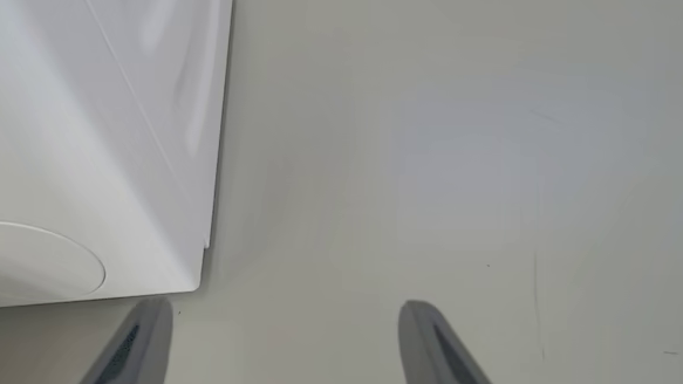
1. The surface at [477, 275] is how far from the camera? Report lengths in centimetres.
41.3 cm.
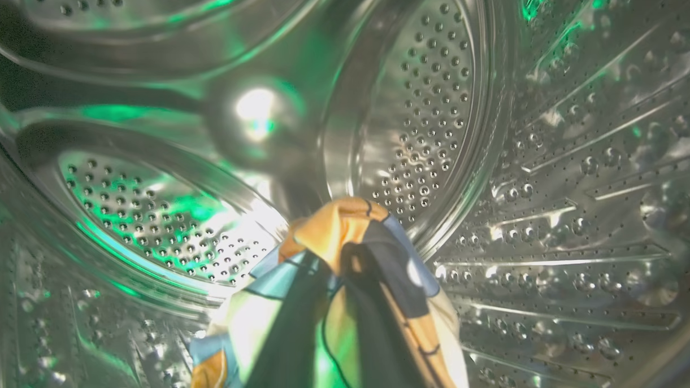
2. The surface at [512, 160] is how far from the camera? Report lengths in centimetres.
28.2 cm.
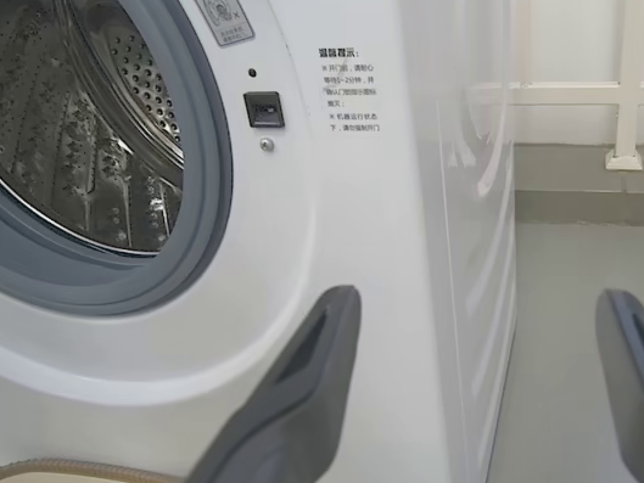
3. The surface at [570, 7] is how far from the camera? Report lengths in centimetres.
96.6 cm.
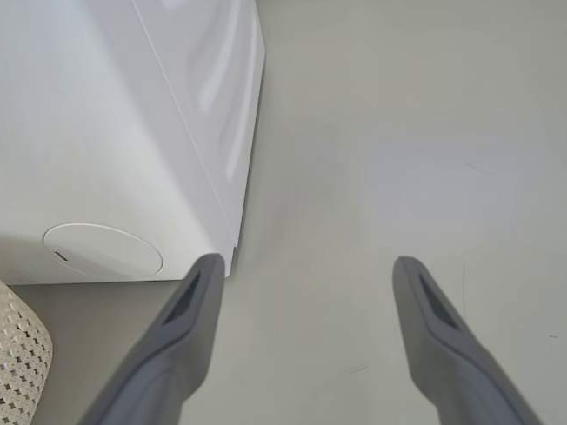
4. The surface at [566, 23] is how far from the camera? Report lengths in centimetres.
61.7 cm.
